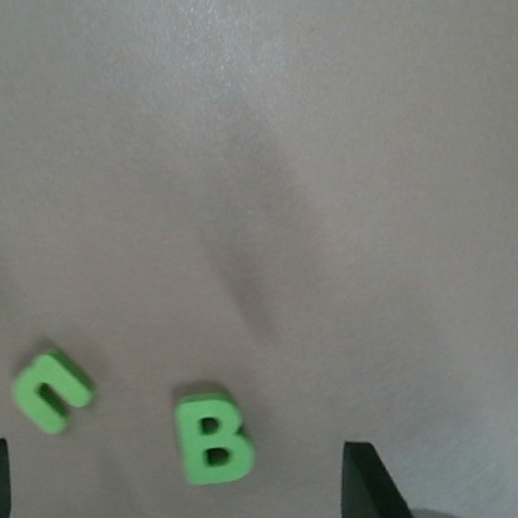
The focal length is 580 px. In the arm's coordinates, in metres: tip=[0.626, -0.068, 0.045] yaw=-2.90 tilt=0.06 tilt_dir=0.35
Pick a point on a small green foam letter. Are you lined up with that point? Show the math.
Small green foam letter: at (218, 454)
Going straight down, the gripper lands at: (189, 421)
Gap right in the picture ~ 0.010 m
Gap up in the picture ~ -0.015 m
Picture right, in the arm's axes = (cos(yaw), sin(yaw)) = (cos(-2.90), sin(-2.90)) = (-0.971, -0.239)
Picture up, in the arm's axes = (-sin(yaw), cos(yaw)) = (0.239, -0.971)
Move = gap right * picture right + gap up * picture up = 0.010 * (-0.971, -0.239) + (-0.015) * (0.239, -0.971) = (-0.013, 0.012) m
Target = tip + move = (0.626, -0.068) + (-0.013, 0.012) = (0.613, -0.056) m
Length of the move = sqrt((-0.013)**2 + 0.012**2) = 0.018 m
Lined up (within 0.02 m)? 0.018 < 0.02, so yes
